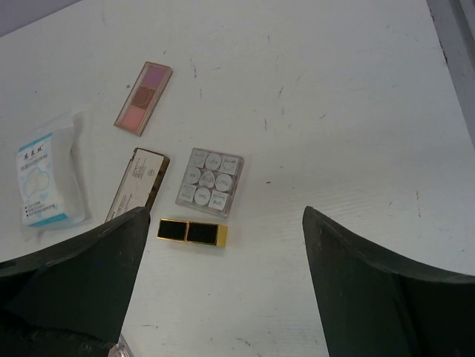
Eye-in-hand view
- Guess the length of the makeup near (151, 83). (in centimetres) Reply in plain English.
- It comes to about 10.4 centimeters.
